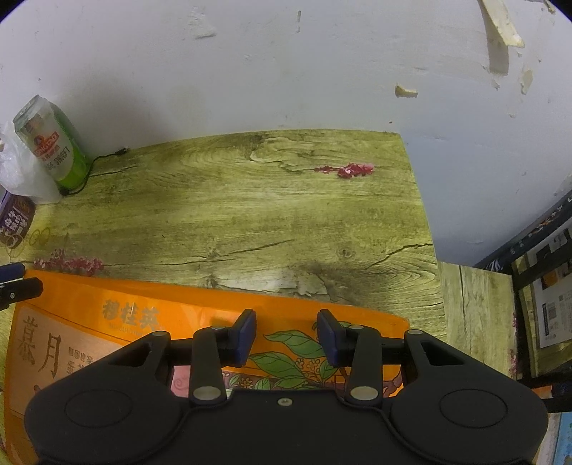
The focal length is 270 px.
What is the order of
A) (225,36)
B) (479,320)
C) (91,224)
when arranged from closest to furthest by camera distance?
1. (225,36)
2. (91,224)
3. (479,320)

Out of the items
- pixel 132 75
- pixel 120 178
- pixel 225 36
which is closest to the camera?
pixel 225 36

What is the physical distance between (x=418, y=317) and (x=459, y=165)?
0.284m

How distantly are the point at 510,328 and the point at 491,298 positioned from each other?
0.326ft

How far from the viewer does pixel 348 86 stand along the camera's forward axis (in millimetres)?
257

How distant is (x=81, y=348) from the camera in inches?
6.29

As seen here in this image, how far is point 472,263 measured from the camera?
69.3cm

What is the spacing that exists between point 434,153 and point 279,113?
0.763 ft

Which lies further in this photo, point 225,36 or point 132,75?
point 132,75

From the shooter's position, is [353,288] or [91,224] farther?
[91,224]

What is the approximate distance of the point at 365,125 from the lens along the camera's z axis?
0.307m

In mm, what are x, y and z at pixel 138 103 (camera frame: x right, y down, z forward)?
(-189, -189, 267)

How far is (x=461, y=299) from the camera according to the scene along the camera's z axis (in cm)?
51.5

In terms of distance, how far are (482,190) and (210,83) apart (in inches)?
18.77

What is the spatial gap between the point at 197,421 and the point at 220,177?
282mm

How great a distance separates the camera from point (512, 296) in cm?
50.2

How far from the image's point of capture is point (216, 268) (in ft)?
0.808

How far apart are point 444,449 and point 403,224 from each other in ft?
0.807

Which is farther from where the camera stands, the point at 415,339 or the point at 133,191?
the point at 133,191

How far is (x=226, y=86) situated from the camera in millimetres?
261

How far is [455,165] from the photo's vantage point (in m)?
0.347

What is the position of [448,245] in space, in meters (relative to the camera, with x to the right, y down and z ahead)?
(0.411, -0.013, 0.594)

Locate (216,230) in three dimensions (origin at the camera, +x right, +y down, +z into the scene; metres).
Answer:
(-0.071, -0.021, 0.264)
